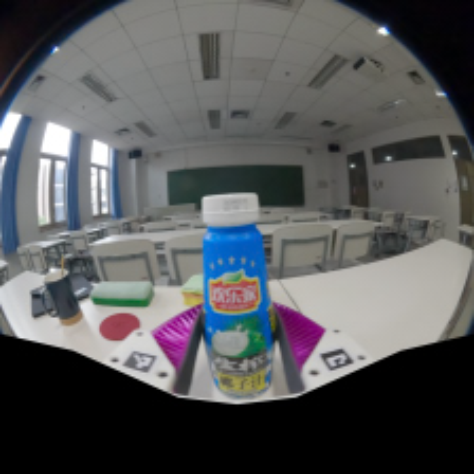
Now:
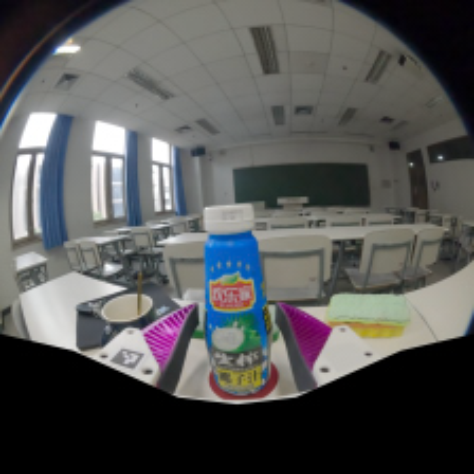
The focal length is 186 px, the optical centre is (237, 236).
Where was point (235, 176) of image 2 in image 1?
[169, 178]
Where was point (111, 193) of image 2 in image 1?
[54, 197]
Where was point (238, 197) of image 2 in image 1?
[171, 199]
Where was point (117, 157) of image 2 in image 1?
[61, 159]
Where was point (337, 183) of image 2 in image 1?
[269, 184]
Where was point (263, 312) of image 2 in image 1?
moved
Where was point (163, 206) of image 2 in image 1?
[100, 209]
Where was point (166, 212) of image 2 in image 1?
[102, 216]
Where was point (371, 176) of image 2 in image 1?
[305, 177]
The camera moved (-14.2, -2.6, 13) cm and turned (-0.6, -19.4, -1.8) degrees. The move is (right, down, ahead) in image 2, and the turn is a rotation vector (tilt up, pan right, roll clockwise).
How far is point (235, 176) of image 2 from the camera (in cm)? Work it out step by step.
Match in image 1: (169, 178)
Lens distortion: too large to triangulate
Depth by eye ≈ 623.2 cm
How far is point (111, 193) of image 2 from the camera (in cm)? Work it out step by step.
Match in image 1: (54, 197)
Lens distortion: too large to triangulate
Depth by eye ≈ 354.7 cm
